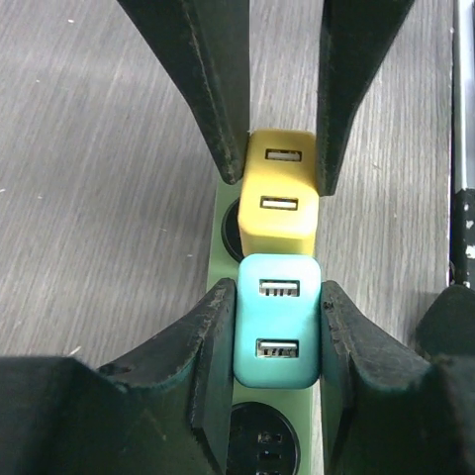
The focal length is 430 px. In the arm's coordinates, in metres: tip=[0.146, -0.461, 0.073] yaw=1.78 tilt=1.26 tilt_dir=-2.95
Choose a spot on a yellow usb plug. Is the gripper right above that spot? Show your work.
Yellow usb plug: pixel (280, 198)
Going straight down, the gripper lands at: (274, 291)
Gap right in the picture ≈ 0.000 m
Gap up in the picture ≈ 0.025 m
Picture right, in the arm's axes = (cos(yaw), sin(yaw)) = (cos(1.78), sin(1.78)) = (-0.208, 0.978)
Picture up, in the arm's axes = (-sin(yaw), cos(yaw)) = (-0.978, -0.208)
Move = gap right × picture right + gap up × picture up = 0.000 × (-0.208, 0.978) + 0.025 × (-0.978, -0.208) = (-0.024, -0.005) m
Goal = tip + move = (0.146, -0.461) + (-0.024, -0.005) = (0.122, -0.466) m
Length of the move = √((-0.024)² + (-0.005)²) = 0.025 m
Lined up (within 0.02 m)? 0.025 ≥ 0.02, so no
